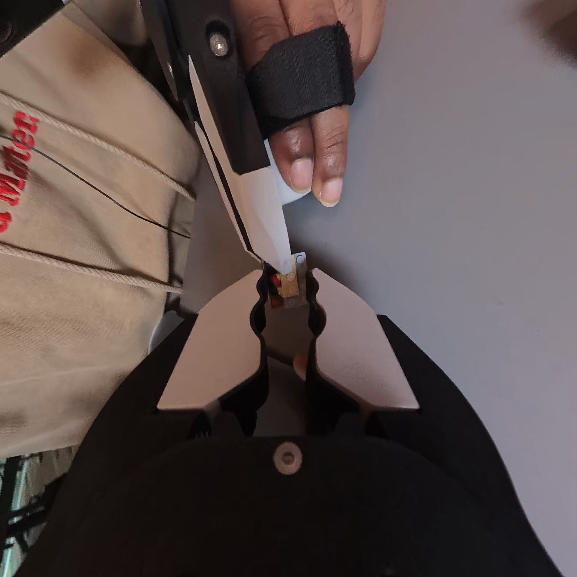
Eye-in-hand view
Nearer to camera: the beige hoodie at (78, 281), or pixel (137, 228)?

the beige hoodie at (78, 281)

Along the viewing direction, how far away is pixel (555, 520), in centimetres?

about 8.5 centimetres

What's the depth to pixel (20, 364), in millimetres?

about 170 millimetres

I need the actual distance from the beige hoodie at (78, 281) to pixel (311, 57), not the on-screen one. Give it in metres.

about 0.216 metres

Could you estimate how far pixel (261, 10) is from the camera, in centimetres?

about 7.8 centimetres

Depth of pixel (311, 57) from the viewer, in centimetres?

about 8.0 centimetres

